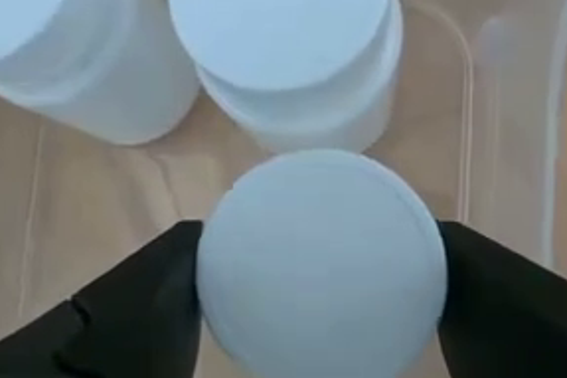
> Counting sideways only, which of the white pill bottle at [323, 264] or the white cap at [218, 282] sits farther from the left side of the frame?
the white pill bottle
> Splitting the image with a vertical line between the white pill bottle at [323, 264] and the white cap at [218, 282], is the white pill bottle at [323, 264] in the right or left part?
right
